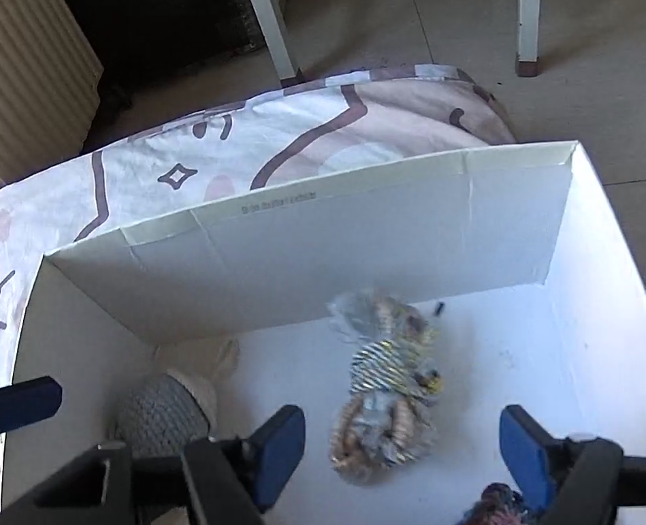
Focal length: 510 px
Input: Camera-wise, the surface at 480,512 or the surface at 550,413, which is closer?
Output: The surface at 480,512
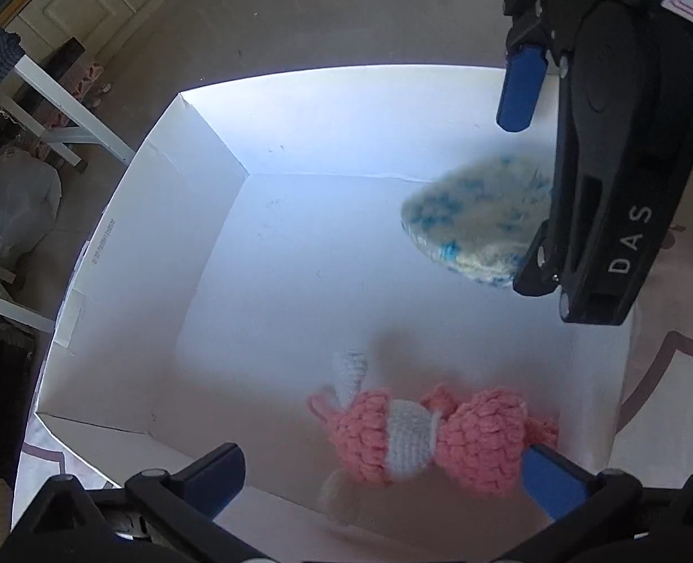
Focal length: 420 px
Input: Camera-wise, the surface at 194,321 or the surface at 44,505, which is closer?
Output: The surface at 44,505
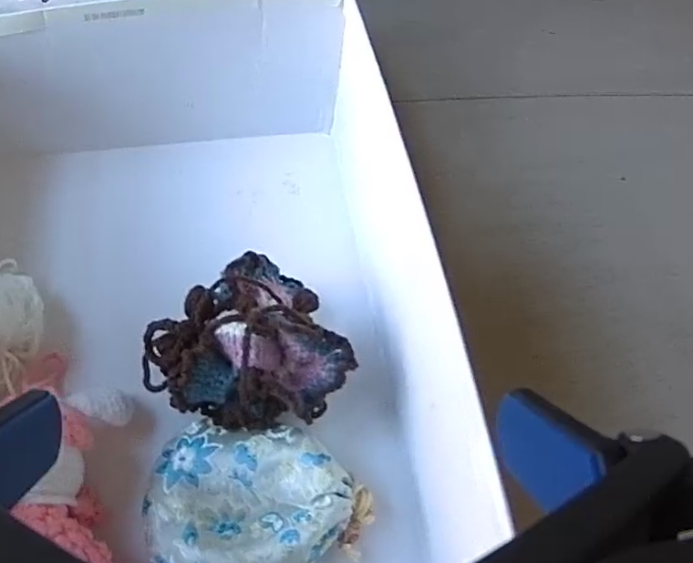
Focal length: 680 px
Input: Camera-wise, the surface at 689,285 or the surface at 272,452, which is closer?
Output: The surface at 272,452
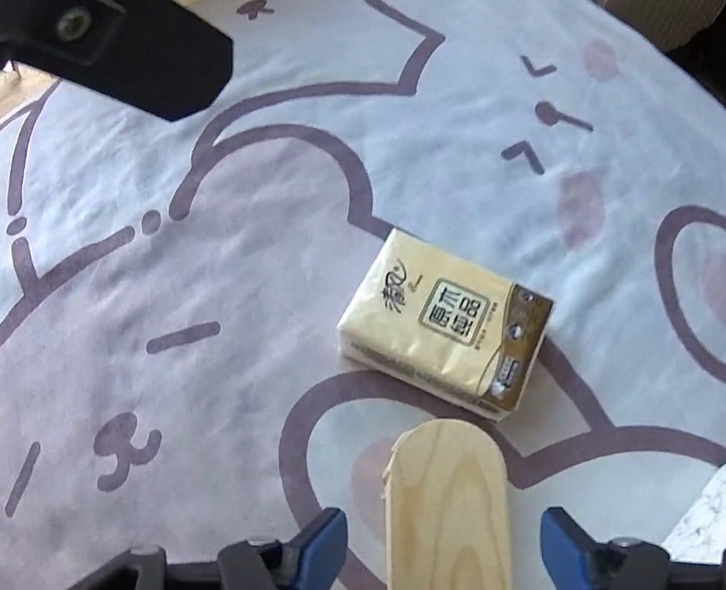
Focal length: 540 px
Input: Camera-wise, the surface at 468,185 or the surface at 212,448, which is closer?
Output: The surface at 212,448
